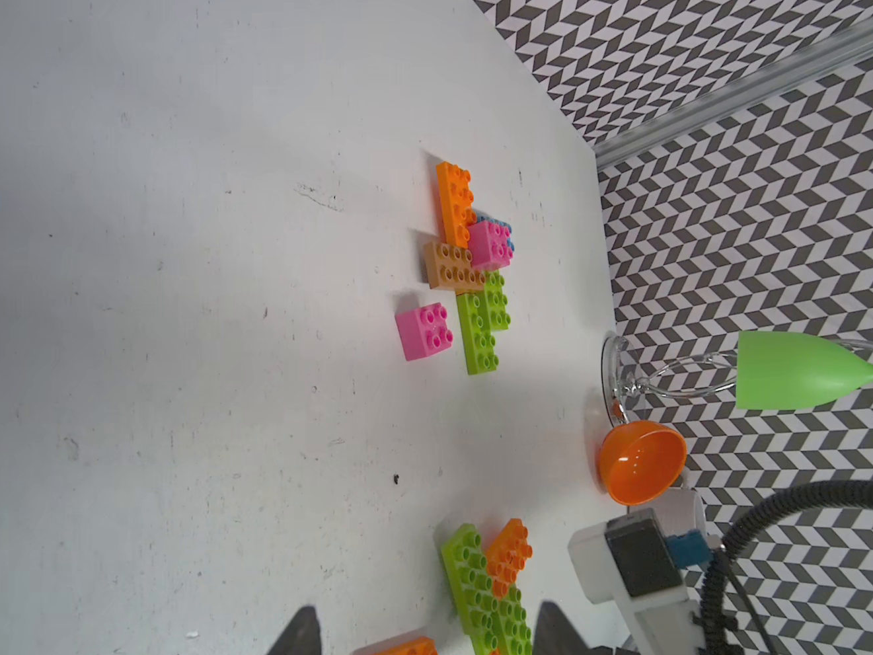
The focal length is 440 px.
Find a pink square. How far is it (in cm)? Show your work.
Pixel: (427, 337)
Endpoints: (400, 338), (446, 325)
Apparent size = sqrt((446 - 400)^2 + (338 - 325)^2) = 48 px
Physical size: about 3.6 cm
Distance from the camera = focal length * physical size / apparent size = 440 * 3.6 / 48 = 33.0 cm
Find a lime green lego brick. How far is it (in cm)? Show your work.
Pixel: (462, 549)
Endpoints: (456, 530), (489, 654)
Apparent size = sqrt((489 - 456)^2 + (654 - 530)^2) = 128 px
Physical size: about 8.9 cm
Distance from the camera = focal length * physical size / apparent size = 440 * 8.9 / 128 = 30.6 cm
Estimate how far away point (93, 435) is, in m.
0.170
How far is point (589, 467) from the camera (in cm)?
56.0
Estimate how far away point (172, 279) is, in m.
0.200
